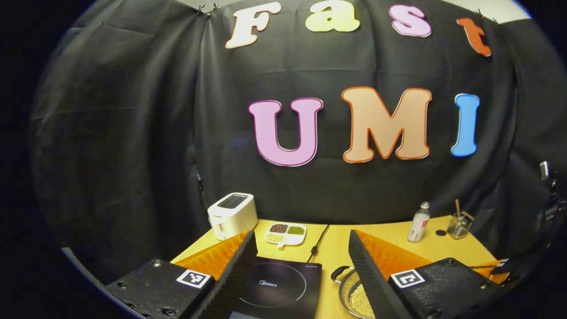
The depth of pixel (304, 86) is 0.672 meters.
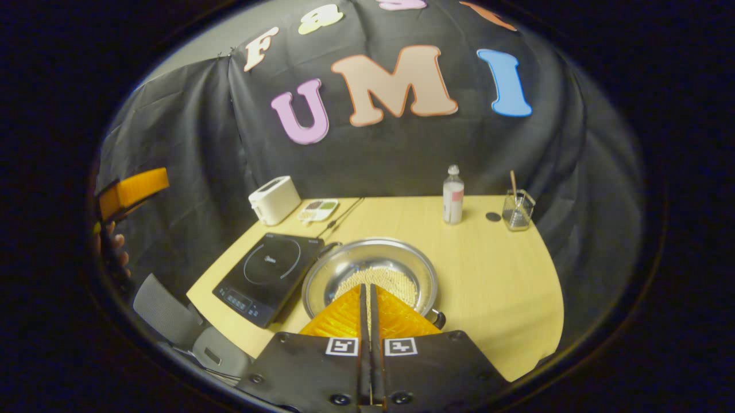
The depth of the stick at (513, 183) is 0.449 meters.
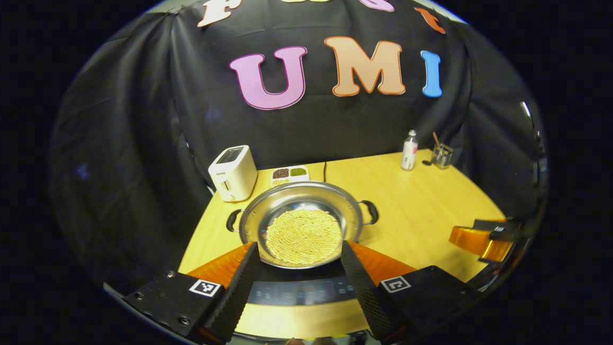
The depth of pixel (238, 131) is 0.689 meters.
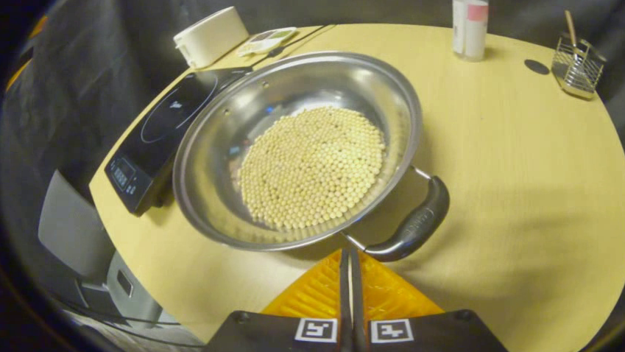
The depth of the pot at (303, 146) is 0.281 meters.
